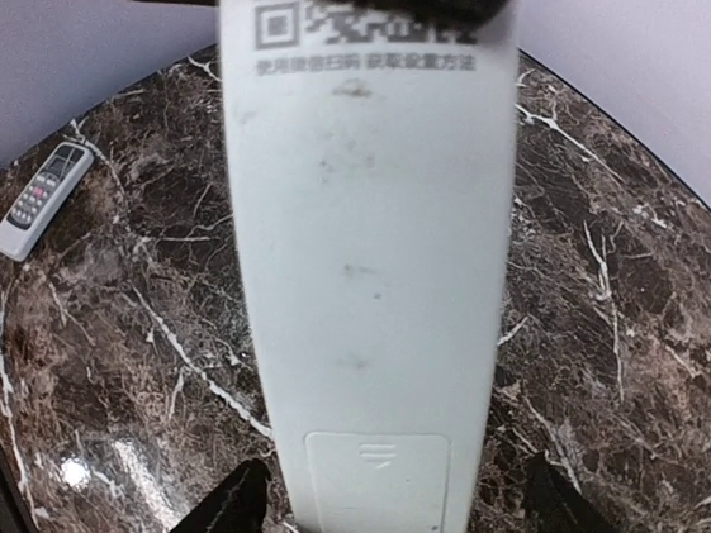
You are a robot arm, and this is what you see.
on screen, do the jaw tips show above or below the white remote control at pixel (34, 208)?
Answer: In the image, the jaw tips are below the white remote control at pixel (34, 208).
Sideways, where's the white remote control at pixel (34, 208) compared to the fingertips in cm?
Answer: Best guess: 34 cm left.
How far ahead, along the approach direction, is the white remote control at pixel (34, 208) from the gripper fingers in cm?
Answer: It's 24 cm.
